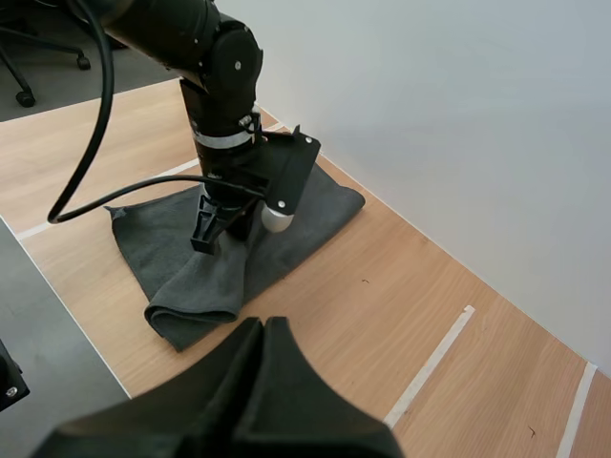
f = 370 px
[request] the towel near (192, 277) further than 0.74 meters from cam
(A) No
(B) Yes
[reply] (A) No
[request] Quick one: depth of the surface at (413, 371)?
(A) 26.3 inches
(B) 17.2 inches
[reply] (B) 17.2 inches
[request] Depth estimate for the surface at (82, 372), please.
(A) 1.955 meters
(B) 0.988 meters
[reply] (B) 0.988 meters
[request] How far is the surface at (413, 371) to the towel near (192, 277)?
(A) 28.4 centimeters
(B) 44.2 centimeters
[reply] (A) 28.4 centimeters
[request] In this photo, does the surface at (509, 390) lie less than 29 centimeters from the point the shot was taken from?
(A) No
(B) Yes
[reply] (A) No
